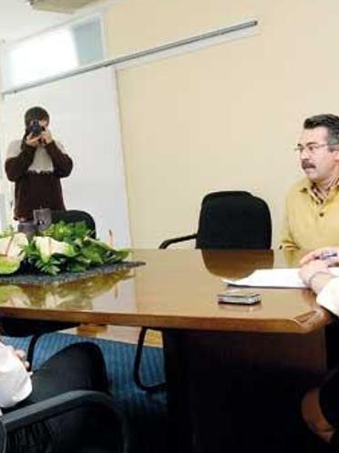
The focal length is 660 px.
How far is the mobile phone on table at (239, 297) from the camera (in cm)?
154.1
